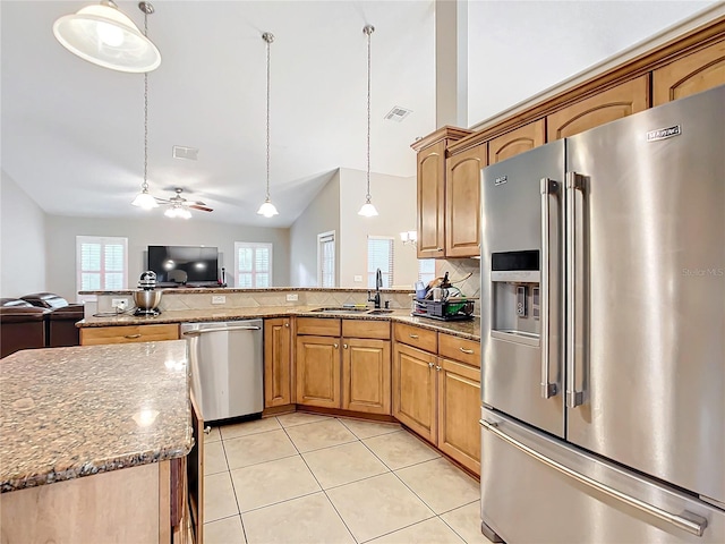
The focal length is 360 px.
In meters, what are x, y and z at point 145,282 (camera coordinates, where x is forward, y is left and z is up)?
(3.04, 1.85, -0.09)

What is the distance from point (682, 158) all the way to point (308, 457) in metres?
2.50

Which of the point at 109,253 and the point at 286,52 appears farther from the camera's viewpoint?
the point at 109,253

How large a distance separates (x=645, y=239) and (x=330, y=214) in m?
5.98

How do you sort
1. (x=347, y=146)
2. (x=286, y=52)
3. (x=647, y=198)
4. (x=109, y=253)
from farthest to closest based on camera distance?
(x=109, y=253)
(x=347, y=146)
(x=286, y=52)
(x=647, y=198)

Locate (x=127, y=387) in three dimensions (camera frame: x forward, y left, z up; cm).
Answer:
(114, 75, -37)

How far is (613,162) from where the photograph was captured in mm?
1184

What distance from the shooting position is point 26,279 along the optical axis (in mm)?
6453

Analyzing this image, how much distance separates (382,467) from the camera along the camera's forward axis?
2.32 metres

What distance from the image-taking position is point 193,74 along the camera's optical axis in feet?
12.9

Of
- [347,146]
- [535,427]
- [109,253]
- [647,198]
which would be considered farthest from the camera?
[109,253]

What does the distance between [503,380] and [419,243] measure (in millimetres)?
1604

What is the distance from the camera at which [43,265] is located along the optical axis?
7414 mm

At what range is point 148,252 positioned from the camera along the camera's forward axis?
8.24m

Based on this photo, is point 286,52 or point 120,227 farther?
point 120,227

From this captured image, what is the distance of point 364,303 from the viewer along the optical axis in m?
3.65

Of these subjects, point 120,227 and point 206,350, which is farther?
point 120,227

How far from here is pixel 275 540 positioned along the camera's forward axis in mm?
1704

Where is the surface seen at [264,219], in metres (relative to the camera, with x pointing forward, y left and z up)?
(8.88, 2.44, 1.31)

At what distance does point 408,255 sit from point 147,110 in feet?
15.3

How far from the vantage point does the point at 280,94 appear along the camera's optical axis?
437cm

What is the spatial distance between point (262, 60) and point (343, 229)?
121 inches

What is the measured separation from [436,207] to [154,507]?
2500 millimetres
